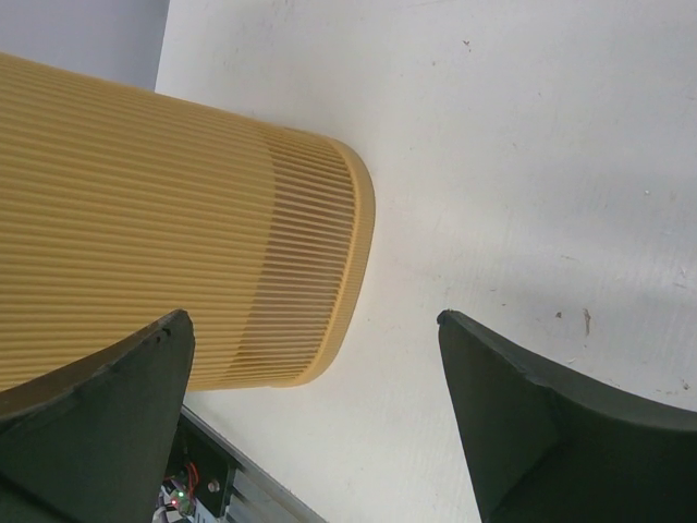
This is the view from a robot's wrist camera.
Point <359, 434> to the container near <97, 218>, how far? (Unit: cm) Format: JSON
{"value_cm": 27.1}
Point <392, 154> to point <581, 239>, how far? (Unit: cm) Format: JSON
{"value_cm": 16.2}
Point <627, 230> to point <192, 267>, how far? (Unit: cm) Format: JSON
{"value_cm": 26.7}
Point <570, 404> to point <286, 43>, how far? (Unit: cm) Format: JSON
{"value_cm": 49.1}
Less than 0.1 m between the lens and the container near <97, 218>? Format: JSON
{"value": false}
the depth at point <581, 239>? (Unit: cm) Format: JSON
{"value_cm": 30.5}
